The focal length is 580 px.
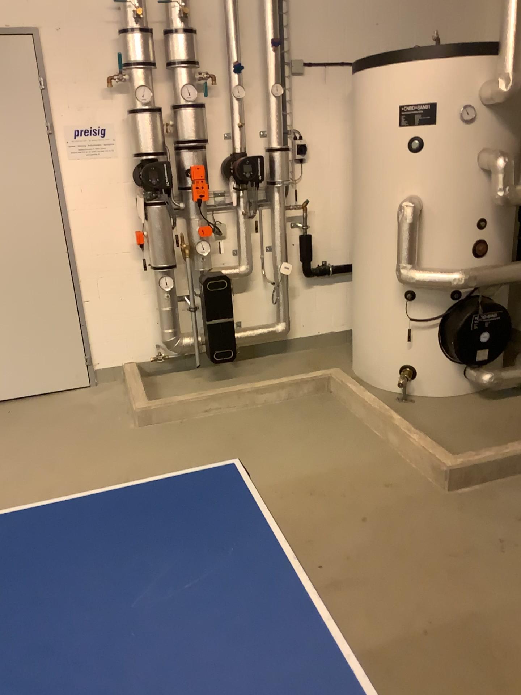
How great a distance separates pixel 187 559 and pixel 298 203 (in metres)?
3.30

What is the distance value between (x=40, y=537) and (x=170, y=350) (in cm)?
284

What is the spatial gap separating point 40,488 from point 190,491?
5.75 feet

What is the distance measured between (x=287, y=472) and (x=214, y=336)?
125 centimetres

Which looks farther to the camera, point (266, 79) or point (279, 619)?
point (266, 79)

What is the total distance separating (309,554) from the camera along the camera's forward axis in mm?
2264

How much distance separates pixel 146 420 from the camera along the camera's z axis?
3387 mm

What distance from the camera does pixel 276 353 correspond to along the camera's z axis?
4285mm

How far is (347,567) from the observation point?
2.19 m

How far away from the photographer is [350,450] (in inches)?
119

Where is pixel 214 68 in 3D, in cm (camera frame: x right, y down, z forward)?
(-28, -169, 359)

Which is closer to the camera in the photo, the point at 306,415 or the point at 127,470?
the point at 127,470

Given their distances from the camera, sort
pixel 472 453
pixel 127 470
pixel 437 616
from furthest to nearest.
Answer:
pixel 127 470 > pixel 472 453 > pixel 437 616

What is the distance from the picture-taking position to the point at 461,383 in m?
3.50

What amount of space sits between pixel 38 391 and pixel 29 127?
169 centimetres

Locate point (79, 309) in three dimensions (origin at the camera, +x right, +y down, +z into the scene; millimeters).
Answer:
(-1209, -203, 3857)

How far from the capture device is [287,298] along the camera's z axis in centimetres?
435

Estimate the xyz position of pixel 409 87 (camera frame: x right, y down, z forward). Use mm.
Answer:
(804, -1352, 3080)

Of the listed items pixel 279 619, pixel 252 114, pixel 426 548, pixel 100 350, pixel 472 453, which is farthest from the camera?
pixel 100 350

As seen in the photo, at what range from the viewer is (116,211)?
3771 millimetres

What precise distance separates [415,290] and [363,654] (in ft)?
7.02

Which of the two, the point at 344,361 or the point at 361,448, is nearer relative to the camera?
the point at 361,448

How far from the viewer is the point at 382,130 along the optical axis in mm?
3252
